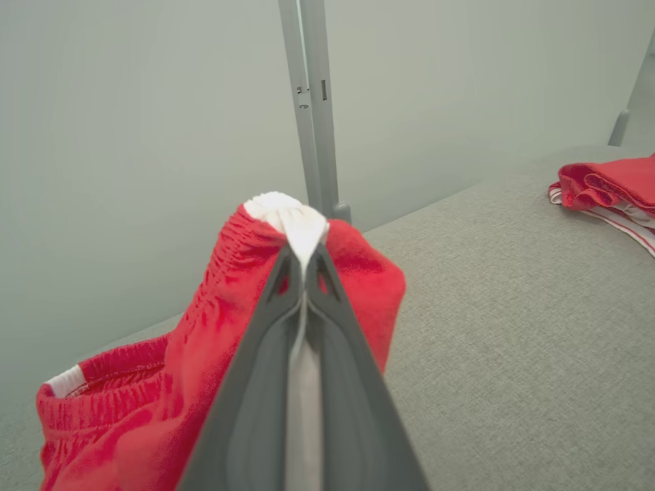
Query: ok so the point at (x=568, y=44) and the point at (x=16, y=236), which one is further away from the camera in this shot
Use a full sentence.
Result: When the point at (x=568, y=44) and the point at (x=16, y=236) are compared by camera distance, the farther is the point at (x=568, y=44).
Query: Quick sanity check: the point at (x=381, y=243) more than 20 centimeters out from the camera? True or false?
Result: True.
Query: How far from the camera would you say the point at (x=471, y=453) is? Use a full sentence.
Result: The range from the camera to the point at (x=471, y=453) is 23.2 centimeters.
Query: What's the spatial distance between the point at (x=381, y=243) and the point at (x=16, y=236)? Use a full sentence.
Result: The estimated distance from the point at (x=16, y=236) to the point at (x=381, y=243) is 53.5 centimeters.
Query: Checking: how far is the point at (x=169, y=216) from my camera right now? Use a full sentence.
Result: The distance from the camera to the point at (x=169, y=216) comes out to 55.0 centimeters.
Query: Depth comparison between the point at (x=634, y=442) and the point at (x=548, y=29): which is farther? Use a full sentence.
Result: When the point at (x=634, y=442) and the point at (x=548, y=29) are compared by camera distance, the farther is the point at (x=548, y=29).
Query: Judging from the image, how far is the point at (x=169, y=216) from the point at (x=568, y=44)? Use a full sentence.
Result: Measured point to point, the point at (x=169, y=216) and the point at (x=568, y=44) are 103.1 centimeters apart.
